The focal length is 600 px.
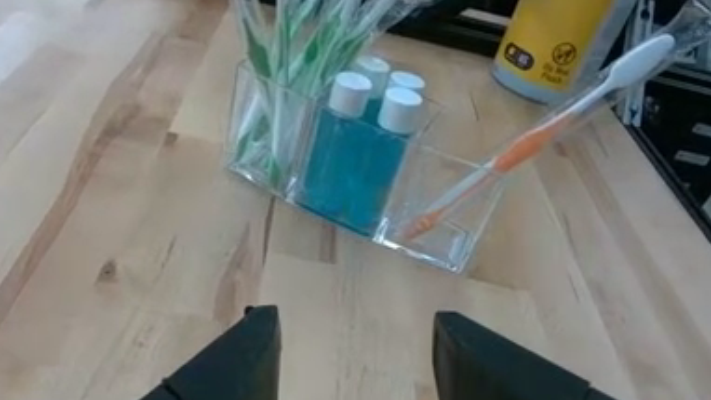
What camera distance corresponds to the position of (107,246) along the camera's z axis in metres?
0.29

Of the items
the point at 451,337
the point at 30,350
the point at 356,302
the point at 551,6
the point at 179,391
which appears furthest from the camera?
the point at 551,6

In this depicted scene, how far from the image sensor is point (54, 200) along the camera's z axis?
0.983 feet

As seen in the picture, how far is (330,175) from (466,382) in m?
0.26

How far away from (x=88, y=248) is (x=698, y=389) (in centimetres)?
31.9

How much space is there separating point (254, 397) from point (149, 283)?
0.715 ft

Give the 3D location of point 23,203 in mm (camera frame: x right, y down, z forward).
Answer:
(-169, 2, 292)

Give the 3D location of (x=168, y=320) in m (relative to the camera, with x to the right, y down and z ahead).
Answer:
(-0.085, 0.055, 0.266)

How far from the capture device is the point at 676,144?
3.012ft

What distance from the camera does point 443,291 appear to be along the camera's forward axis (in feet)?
1.07

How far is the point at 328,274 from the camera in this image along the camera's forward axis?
0.31m

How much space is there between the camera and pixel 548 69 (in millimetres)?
610

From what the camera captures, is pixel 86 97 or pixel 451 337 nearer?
pixel 451 337

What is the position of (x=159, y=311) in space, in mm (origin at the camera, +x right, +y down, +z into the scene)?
(-90, 51, 268)

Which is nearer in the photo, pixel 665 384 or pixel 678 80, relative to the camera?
pixel 665 384

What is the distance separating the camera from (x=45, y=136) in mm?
332

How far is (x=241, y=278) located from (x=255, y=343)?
21.2cm

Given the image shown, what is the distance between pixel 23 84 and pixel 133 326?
197 mm

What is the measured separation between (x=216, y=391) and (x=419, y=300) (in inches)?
9.95

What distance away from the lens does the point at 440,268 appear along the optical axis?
33.9 centimetres

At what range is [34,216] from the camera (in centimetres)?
28.8

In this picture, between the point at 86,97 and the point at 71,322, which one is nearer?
the point at 71,322

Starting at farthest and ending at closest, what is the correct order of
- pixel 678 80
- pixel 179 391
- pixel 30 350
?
pixel 678 80 > pixel 30 350 > pixel 179 391
